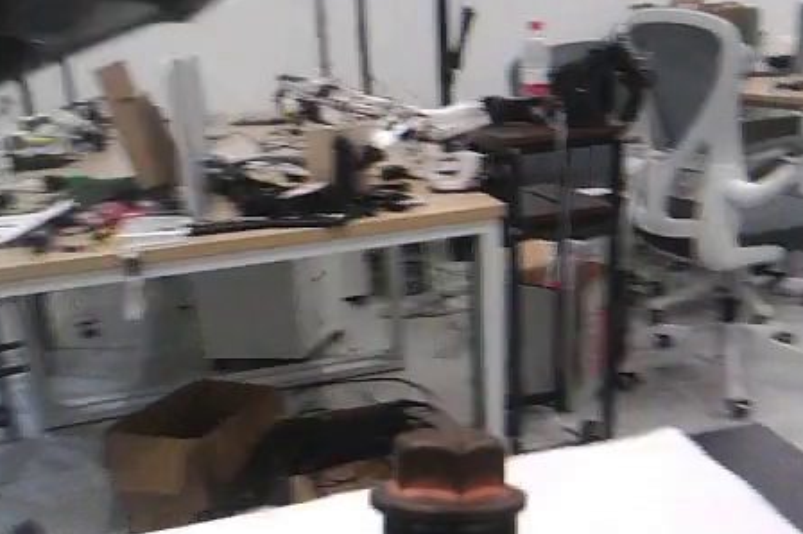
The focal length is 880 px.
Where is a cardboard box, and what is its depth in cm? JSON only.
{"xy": [172, 456], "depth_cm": 196.0}
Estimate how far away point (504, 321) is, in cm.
194.4
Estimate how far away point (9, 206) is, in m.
2.134
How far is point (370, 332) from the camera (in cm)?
325.2
